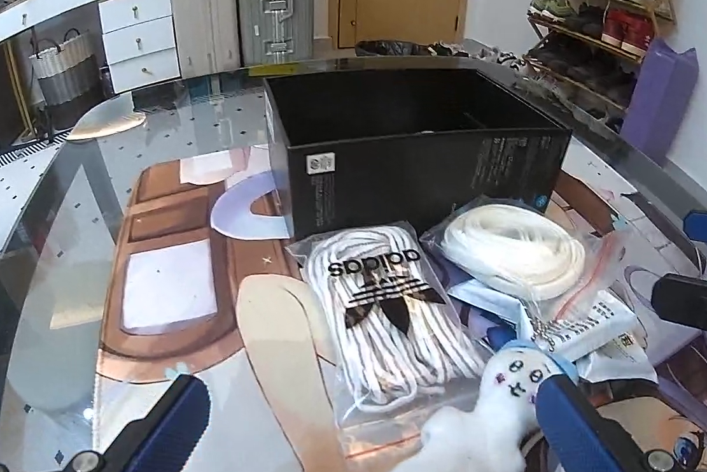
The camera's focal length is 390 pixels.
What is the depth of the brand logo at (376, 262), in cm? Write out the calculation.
Actual size ≈ 4.6 cm
Opposite edges: (328, 271), (420, 255)
Apparent size = √((420 − 328)² + (271 − 255)²) = 93 px
Depth = focal length × actual size / apparent size = 390 × 4.6 / 93 = 19.3 cm
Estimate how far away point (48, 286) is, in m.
0.20
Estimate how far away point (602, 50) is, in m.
1.37
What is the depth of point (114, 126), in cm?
37.6
